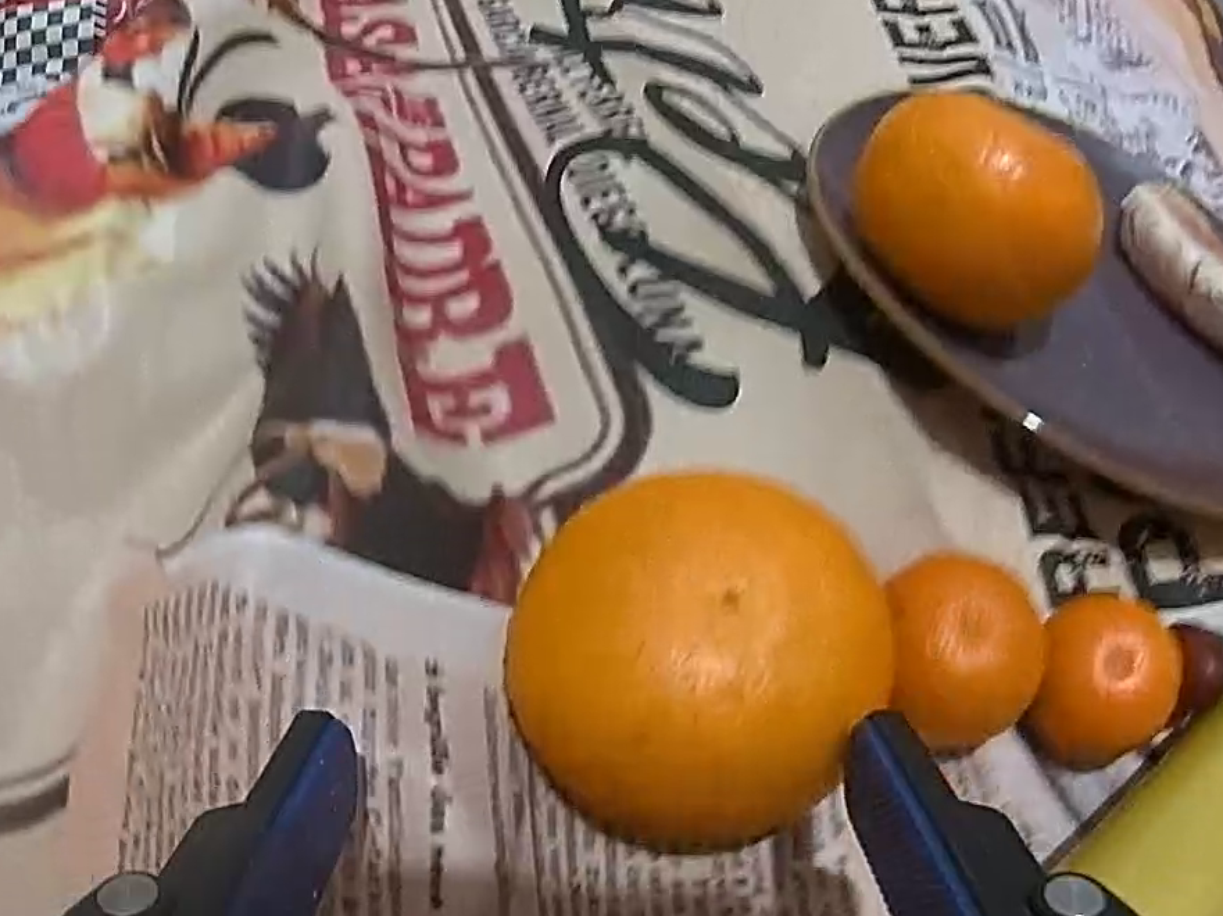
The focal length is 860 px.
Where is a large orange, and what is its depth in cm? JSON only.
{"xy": [698, 633], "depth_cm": 12.2}
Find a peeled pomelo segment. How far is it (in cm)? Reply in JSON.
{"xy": [1176, 250], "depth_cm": 22.3}
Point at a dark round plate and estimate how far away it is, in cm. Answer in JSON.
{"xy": [1115, 382], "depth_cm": 21.0}
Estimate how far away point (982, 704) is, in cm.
14.1
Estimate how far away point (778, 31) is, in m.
0.313
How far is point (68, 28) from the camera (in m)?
0.514
